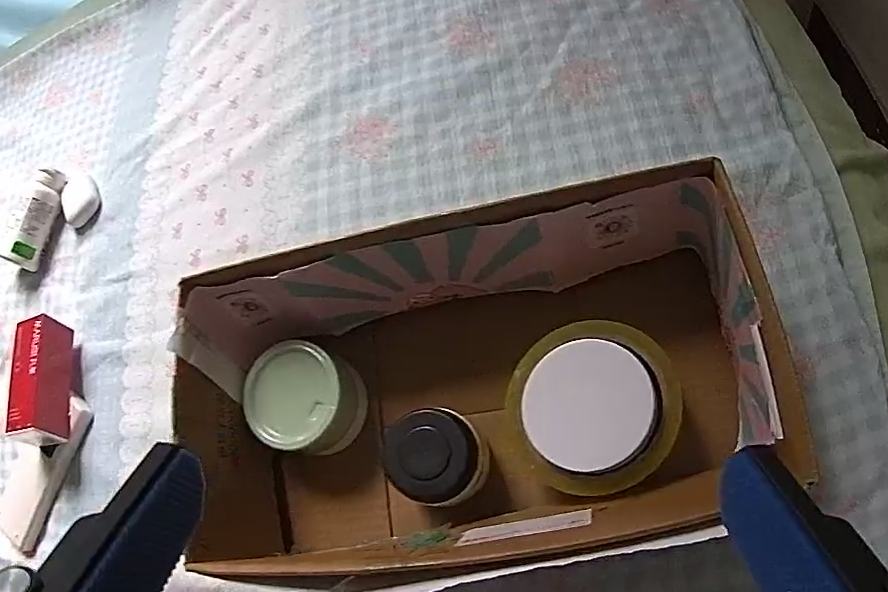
Q1. Of the flat white pack located at (43, 494) or the green-lidded jar located at (298, 384), which would a left-moving sweep hit last?
A1. The flat white pack

Q2. In image terms, which way, right or left, should the gripper shift to go from the black-lidded jar located at (428, 454) over to the flat white pack located at (43, 494)?
A2. Left

Q3. Where would the yellowish tape roll located at (590, 389) land, top or bottom, once the image is given a quarter-turn counterclockwise?
A3. Top

Q4. If the green-lidded jar located at (298, 384) were nudged slightly to the left in the image, would the gap between it and the yellowish tape roll located at (590, 389) in the photo shrink?
A4. No

Q5. Ranking the objects by how close they appear to the image's bottom edge, closest first, does the yellowish tape roll located at (590, 389) rank above the flat white pack located at (43, 494)?
A5. No

